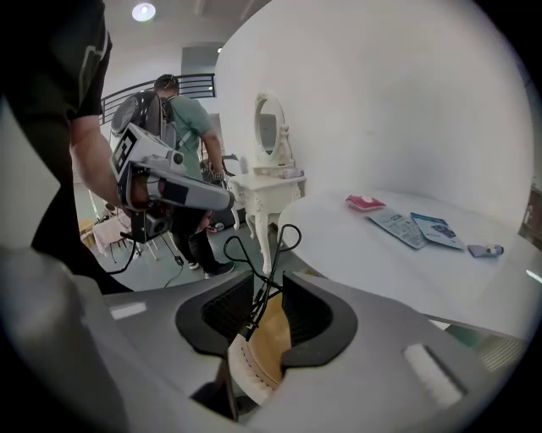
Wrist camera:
How much distance lies between the point at <295, 145> and the point at <231, 141>, point to point in centimeters? Roughly is fine.
=> 191 cm
Which would the camera see as farther away: the point at <334, 221> or the point at <172, 197>?
=> The point at <334, 221>
How much more remote from the camera is the point at <231, 141> than the point at <382, 209> in centimeters? Roughly is fine.
=> 199 cm
Give me the depth of the point at <295, 145>. (Unit: centimeters) Roughly is fine.
=> 93 cm
Which is closest to the camera between the point at <373, 228> and the point at <211, 109>?
=> The point at <373, 228>
Tell me the distance between the point at <334, 221> and the point at <373, 228>. (Unit: centimeters) Roughly is fine.
=> 9 cm
